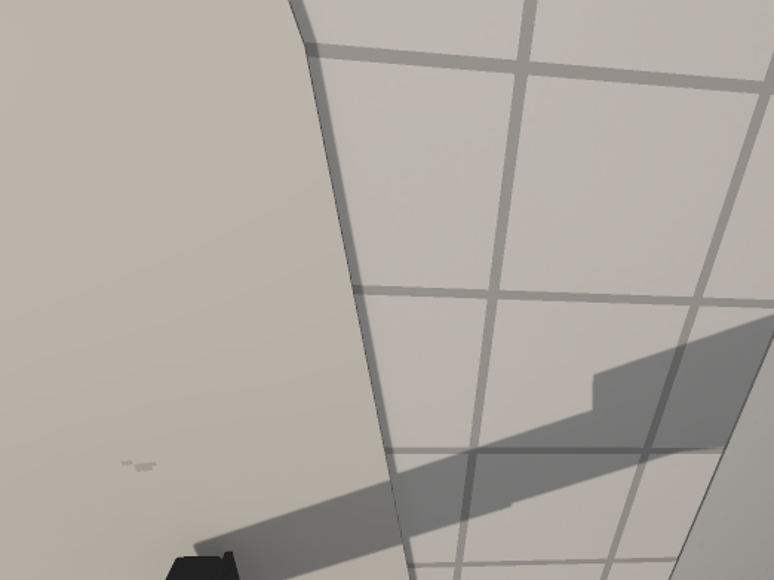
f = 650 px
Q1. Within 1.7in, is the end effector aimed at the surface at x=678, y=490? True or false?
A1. True

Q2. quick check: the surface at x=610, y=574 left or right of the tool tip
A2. Right

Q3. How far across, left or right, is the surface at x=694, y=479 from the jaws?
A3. Right: 1.2in

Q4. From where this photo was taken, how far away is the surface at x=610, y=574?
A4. 4.6in

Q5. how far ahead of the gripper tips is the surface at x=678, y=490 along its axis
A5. 0.3in

